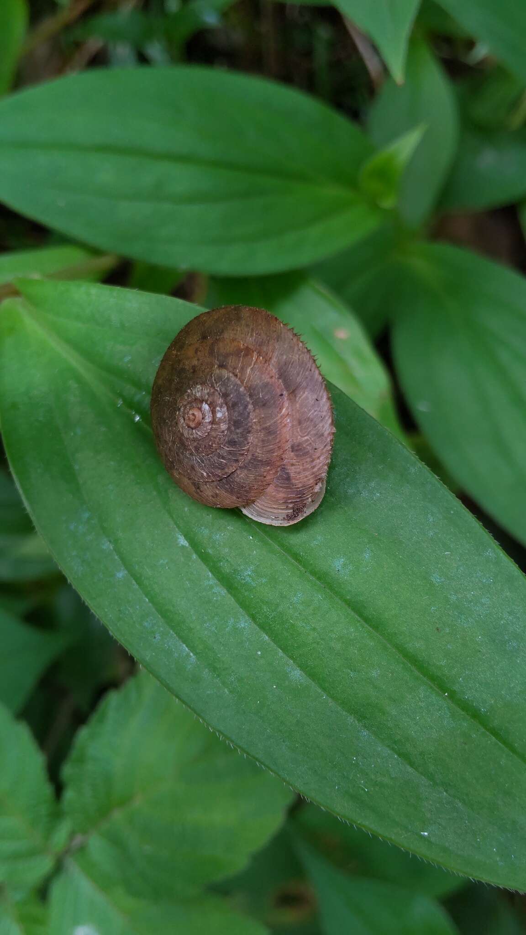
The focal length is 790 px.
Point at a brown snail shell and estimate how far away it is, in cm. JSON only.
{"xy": [243, 415], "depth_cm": 8.4}
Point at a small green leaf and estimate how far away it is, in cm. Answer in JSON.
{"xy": [165, 795], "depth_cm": 10.9}
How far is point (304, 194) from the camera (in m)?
0.118
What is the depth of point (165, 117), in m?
0.111
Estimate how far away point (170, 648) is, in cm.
8.3
